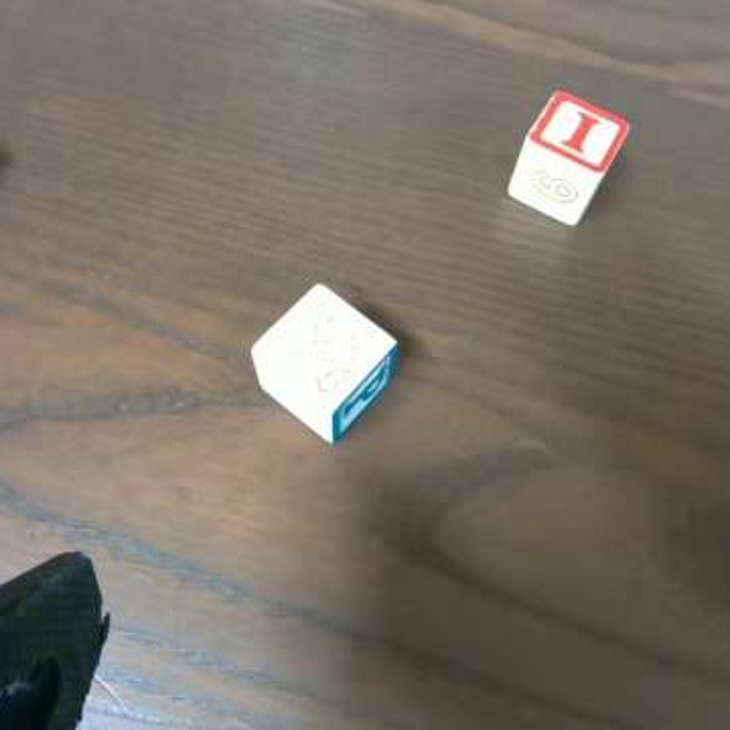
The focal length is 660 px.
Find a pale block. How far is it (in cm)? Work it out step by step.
Pixel: (574, 134)
Endpoints: (527, 136), (604, 178)
Apparent span = √((604 − 527)² + (178 − 136)²) = 88 px
Physical span ≈ 3.0 cm
Distance = focal length × physical span ÷ apparent span = 660 × 3.0 ÷ 88 = 22.5 cm
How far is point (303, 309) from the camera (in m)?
0.191
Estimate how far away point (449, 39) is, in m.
0.289
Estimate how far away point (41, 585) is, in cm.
8.3
